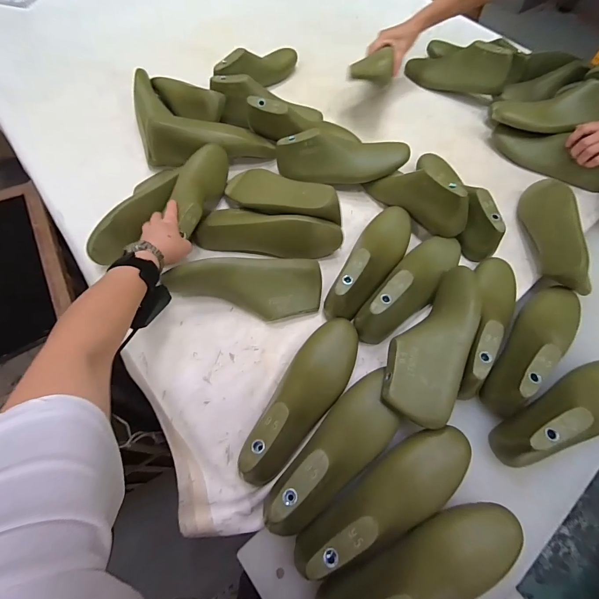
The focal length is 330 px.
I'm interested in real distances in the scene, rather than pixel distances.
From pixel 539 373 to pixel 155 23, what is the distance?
4.515 feet

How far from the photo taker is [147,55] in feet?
3.242

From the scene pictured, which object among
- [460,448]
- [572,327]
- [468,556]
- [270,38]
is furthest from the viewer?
[270,38]

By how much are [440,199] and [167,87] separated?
639mm

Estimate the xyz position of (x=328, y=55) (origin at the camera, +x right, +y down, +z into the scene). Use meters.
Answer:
(0.081, -0.689, 0.937)

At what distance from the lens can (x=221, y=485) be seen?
45.4 cm

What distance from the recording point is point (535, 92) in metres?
0.846

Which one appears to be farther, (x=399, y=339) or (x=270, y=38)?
(x=270, y=38)

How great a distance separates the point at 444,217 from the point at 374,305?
242 mm

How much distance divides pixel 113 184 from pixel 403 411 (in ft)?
2.337

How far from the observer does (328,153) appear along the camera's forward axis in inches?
25.30

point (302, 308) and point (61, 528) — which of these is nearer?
point (61, 528)

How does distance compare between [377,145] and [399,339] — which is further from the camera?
[377,145]

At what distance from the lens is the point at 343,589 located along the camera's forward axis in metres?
0.367

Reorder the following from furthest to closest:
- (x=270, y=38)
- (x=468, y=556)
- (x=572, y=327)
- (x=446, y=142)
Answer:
(x=270, y=38)
(x=446, y=142)
(x=572, y=327)
(x=468, y=556)

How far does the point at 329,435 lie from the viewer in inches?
16.76

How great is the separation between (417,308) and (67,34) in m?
1.189

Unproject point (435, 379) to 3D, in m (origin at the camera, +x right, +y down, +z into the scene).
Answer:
(0.184, 0.108, 0.448)

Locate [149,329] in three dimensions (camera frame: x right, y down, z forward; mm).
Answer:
(-247, 50, 547)

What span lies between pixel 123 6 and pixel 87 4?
0.328 ft

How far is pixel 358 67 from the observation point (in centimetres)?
70.9

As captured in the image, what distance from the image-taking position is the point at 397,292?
48.8 centimetres

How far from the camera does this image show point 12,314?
1211 mm
